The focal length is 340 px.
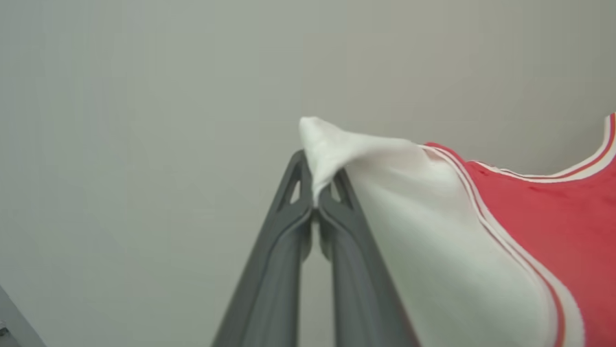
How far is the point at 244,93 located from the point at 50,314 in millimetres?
311

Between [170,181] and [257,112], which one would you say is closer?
[170,181]

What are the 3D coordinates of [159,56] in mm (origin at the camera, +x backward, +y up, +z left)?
(-349, 127, 161)

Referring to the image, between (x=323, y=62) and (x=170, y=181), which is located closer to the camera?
(x=170, y=181)

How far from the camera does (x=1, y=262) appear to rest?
1.078 ft

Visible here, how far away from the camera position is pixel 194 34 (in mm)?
347

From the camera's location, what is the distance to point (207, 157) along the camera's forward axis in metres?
0.36

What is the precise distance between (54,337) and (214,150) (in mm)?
264

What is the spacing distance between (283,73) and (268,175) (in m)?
0.12

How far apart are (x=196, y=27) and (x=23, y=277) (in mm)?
312

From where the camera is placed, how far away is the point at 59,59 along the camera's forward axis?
13.26 inches

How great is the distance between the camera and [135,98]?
35.4cm

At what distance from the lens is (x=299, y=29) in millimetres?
363

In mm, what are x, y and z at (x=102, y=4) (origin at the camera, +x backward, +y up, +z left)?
(-330, 178, 218)

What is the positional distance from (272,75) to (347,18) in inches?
4.30

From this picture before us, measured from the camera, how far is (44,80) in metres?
0.34

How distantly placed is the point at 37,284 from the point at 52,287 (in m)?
0.01

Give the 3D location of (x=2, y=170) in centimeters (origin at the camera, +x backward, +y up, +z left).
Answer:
(-35.2, 0.2, 33.5)

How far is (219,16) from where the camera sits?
346 mm

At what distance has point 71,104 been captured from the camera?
0.35 meters
